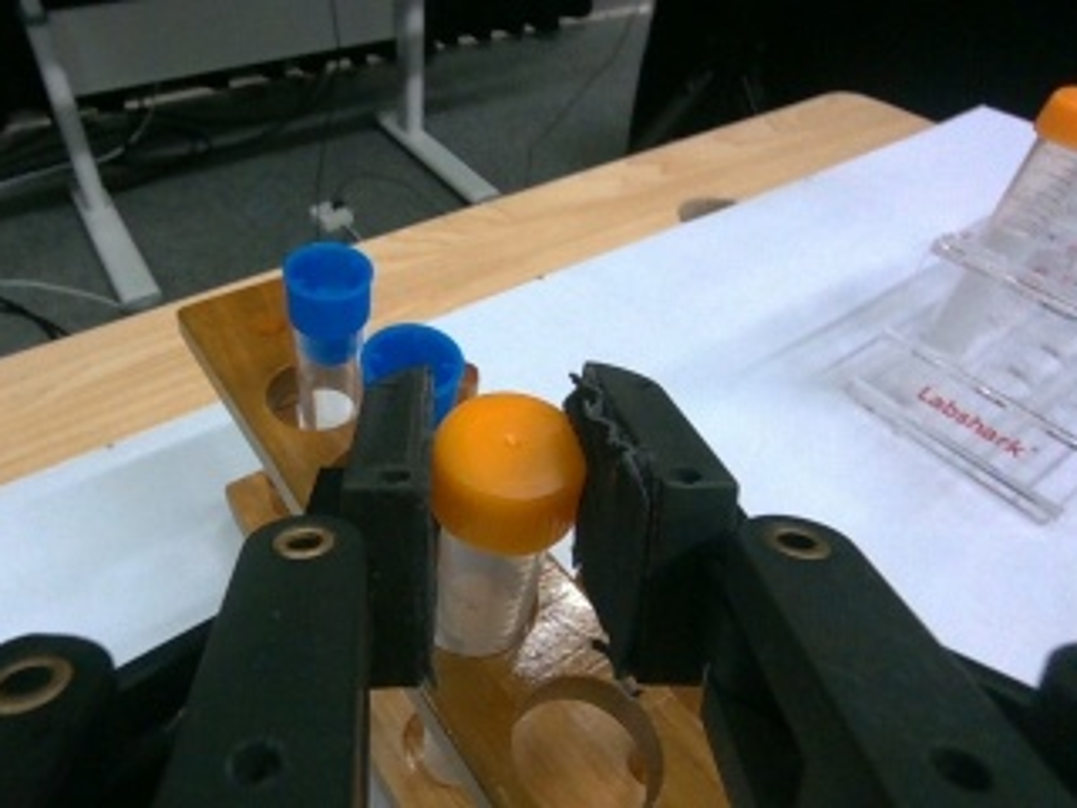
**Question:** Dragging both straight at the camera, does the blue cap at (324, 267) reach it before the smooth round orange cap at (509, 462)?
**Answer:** No

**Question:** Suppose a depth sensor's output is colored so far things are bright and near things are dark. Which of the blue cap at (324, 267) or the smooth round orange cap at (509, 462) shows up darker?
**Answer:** The smooth round orange cap

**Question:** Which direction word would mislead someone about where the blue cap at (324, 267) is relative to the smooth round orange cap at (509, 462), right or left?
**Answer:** Right

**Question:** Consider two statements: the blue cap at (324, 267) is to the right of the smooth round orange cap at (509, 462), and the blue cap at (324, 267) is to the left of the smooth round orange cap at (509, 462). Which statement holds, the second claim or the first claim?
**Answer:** The second claim

